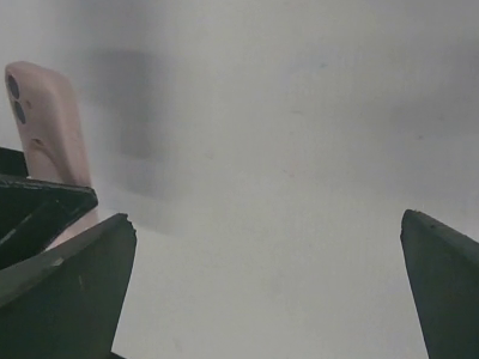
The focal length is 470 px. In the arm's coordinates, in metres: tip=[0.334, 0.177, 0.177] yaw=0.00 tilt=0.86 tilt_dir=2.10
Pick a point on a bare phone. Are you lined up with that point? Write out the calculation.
Bare phone: at (43, 97)
Spot straight below the gripper: (406, 155)
Error right in the picture ≈ -0.189 m
Error up in the picture ≈ 0.037 m
Picture right, in the arm's axes = (cos(yaw), sin(yaw)) = (cos(0.00), sin(0.00)) = (1.000, 0.000)
Picture up, in the arm's axes = (-sin(yaw), cos(yaw)) = (0.000, 1.000)
Move = error right * picture right + error up * picture up = -0.189 * (1.000, 0.000) + 0.037 * (0.000, 1.000) = (-0.189, 0.037) m
Goal = tip + move = (0.334, 0.177) + (-0.189, 0.037) = (0.145, 0.214) m
Distance to move = sqrt((-0.189)^2 + 0.037^2) = 0.193 m
Lined up (within 0.02 m)? 0.193 >= 0.02, so no
